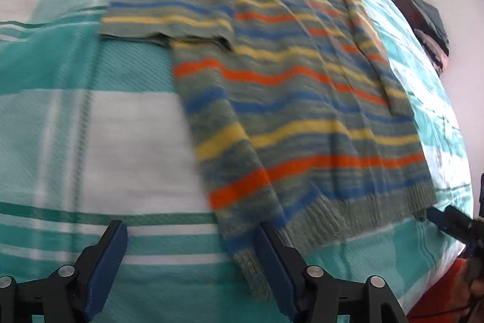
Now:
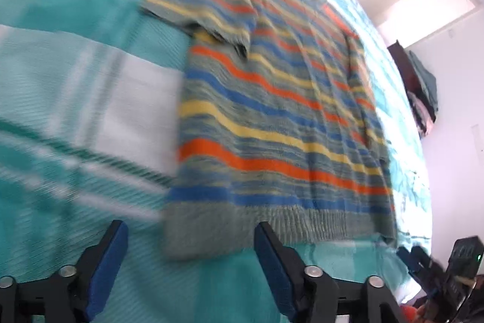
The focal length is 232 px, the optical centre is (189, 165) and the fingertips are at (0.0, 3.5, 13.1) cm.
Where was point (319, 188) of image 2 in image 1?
[343, 175]
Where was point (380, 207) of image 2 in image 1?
[412, 175]
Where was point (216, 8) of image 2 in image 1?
[184, 4]
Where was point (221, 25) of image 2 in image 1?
[194, 23]
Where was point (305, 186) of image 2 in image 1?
[327, 176]
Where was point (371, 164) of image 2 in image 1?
[396, 127]
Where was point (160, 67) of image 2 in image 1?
[132, 94]
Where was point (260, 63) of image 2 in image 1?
[251, 51]
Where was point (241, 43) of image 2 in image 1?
[222, 36]
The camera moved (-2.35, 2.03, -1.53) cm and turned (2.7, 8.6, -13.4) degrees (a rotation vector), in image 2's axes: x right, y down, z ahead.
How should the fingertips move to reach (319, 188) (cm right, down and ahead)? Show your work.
Match in image 1: (343, 175)
Lens distortion: too large to triangulate
Depth ≈ 16.6 cm
Right of the camera ≈ 10.5 cm
Down from the camera ≈ 1.8 cm
From the fingertips = (right, down, depth) − fingertips = (10.5, 1.8, 16.6) − (0.0, 3.5, 13.1) = (10.5, -1.7, 3.5) cm
Would the fingertips close on that exact spot? no
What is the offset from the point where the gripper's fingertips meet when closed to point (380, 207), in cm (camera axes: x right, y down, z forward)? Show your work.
Match in image 1: (412, 175)
Lens distortion: too large to triangulate
Depth ≈ 18.8 cm
Right of the camera ≈ 21.1 cm
Down from the camera ≈ 4.6 cm
From the fingertips = (right, down, depth) − fingertips = (21.1, 4.6, 18.8) − (0.0, 3.5, 13.1) = (21.1, 1.1, 5.7) cm
Would the fingertips close on that exact spot? no
